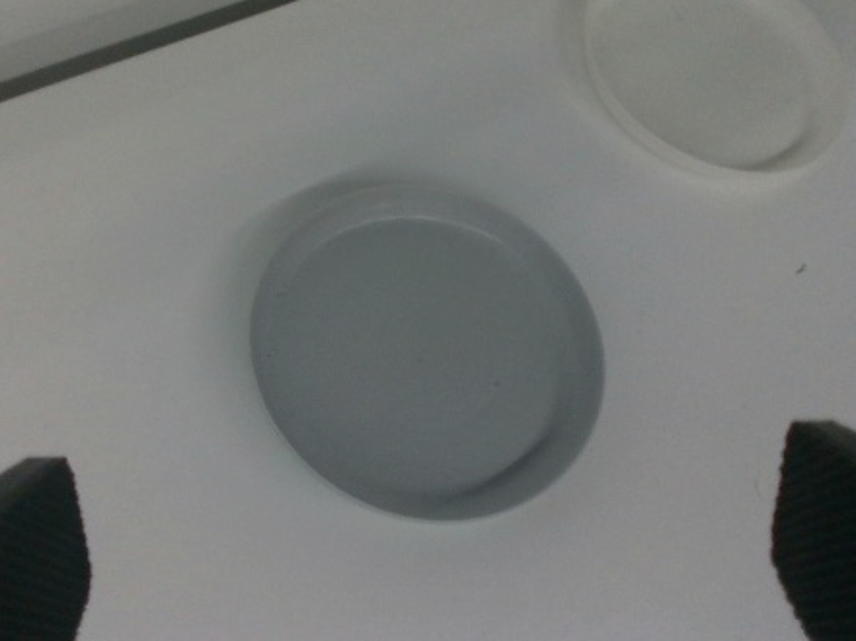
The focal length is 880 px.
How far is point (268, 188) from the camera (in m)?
0.497
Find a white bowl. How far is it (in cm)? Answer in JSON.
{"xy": [708, 59], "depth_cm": 60.6}
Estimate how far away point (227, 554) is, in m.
0.400
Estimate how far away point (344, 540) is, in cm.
41.2
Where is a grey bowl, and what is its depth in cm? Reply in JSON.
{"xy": [426, 363], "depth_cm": 45.6}
